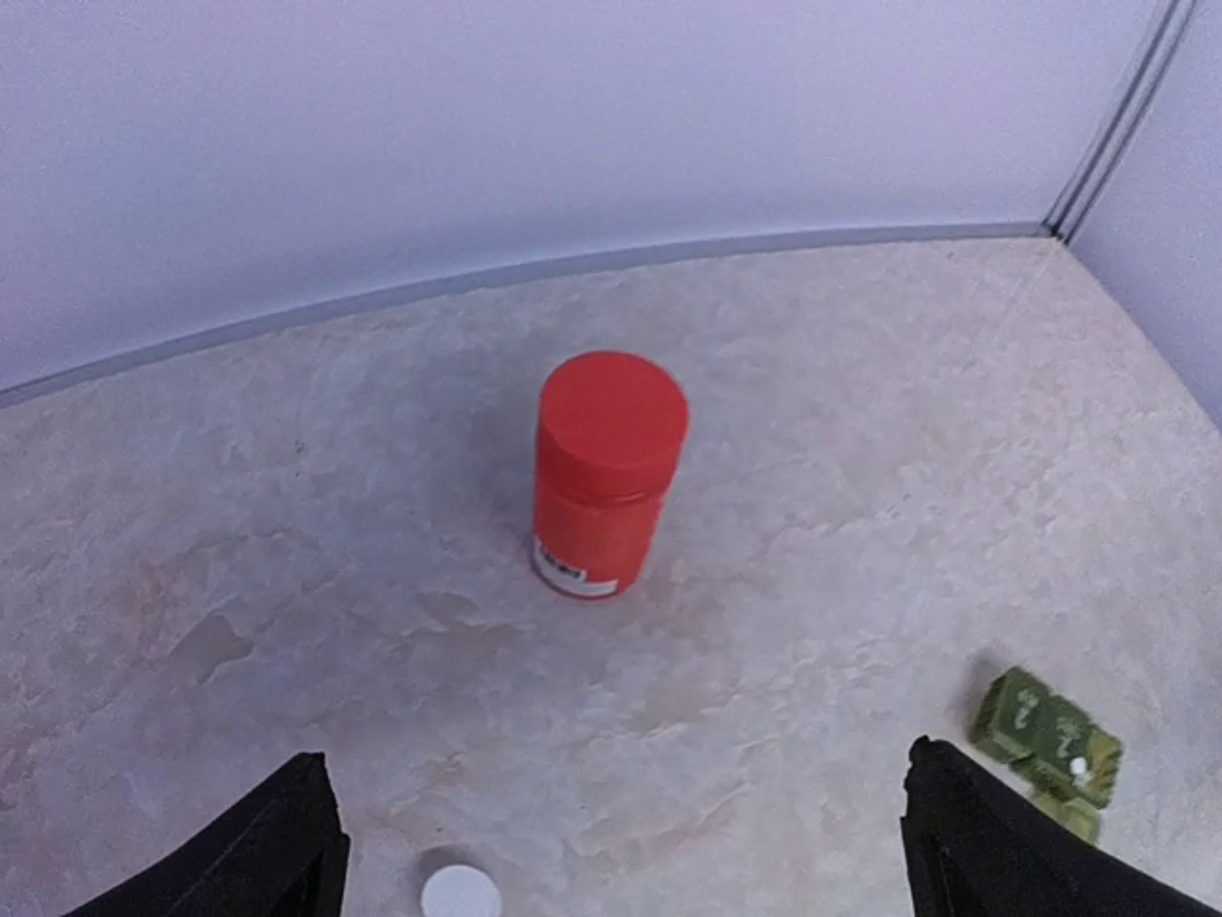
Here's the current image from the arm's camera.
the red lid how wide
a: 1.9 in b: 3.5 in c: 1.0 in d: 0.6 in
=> a
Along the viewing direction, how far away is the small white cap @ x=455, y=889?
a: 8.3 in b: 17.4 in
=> a
